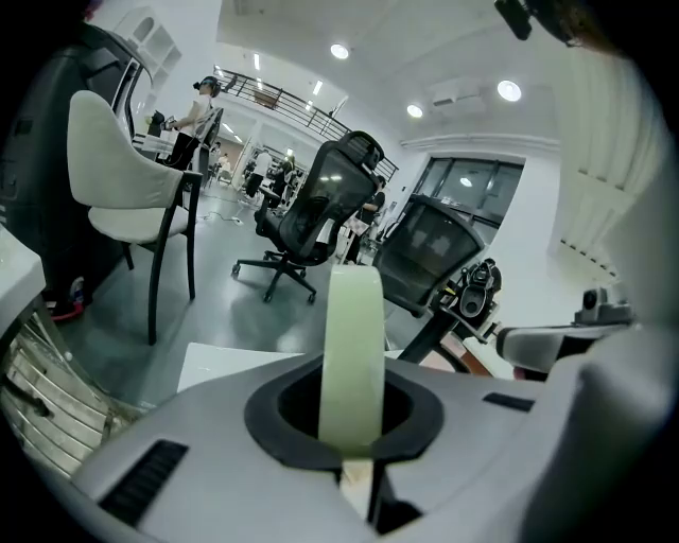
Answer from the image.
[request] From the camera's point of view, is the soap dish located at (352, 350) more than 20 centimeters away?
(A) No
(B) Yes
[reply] A
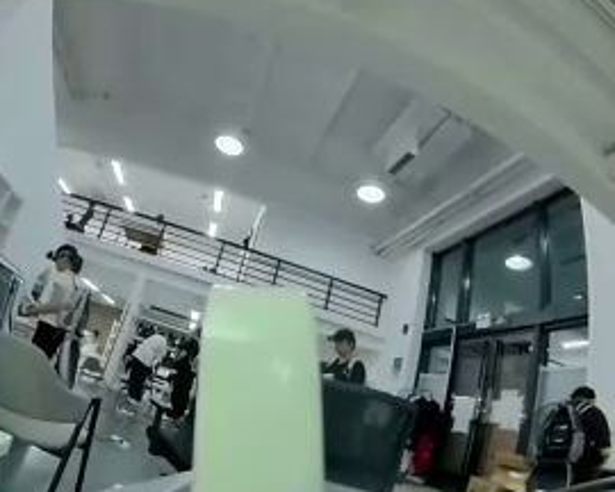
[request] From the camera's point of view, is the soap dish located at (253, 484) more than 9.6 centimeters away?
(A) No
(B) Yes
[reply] A
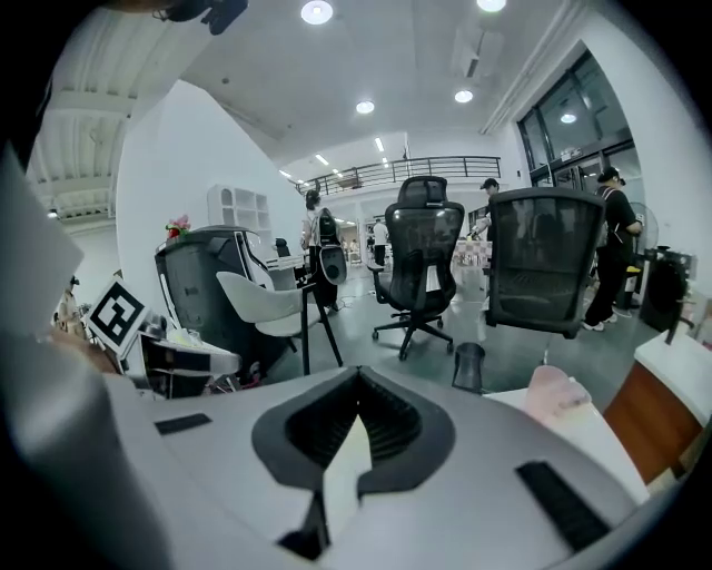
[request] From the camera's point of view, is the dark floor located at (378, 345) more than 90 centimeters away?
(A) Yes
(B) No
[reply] A
